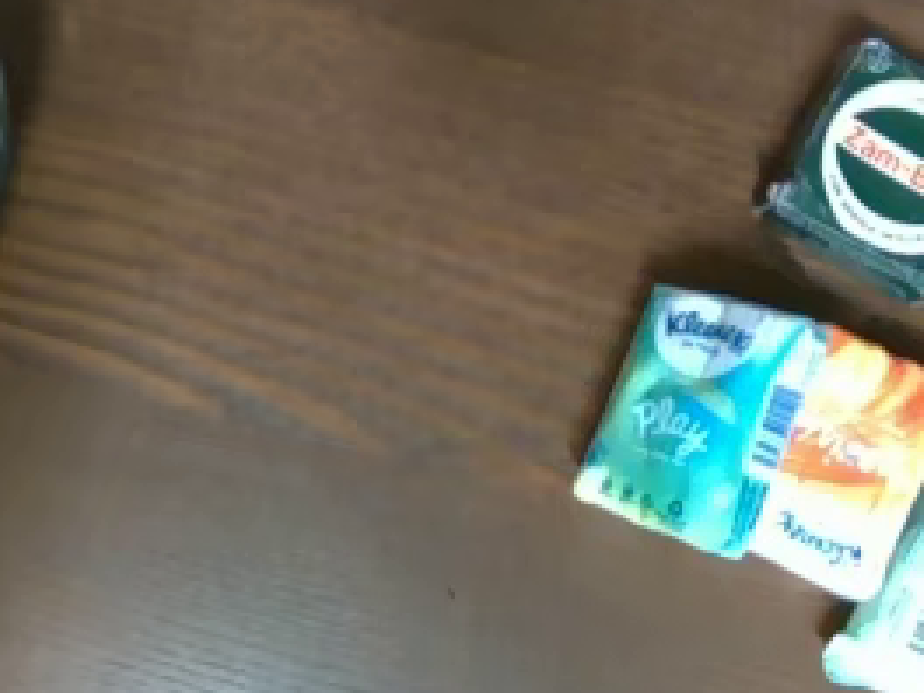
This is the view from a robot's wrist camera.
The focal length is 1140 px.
1. will need to grip the mint wipes pack near (719, 365), how wide is it
(in inches)
2.1 inches
2. Tell me how long the snack bag near (883, 407) is, end to end. (in inches)
2.9 inches
3. Compared to 0.8 inches, is the snack bag near (883, 407) wider? True or false?
true
4. How long would a straight line from the snack bag near (883, 407) to the mint wipes pack near (719, 365) be in inches?
2.2 inches
5. Give the depth of the dark green round-labelled Zam-Buk tin relative to the camera. (in inches)
14.1 inches
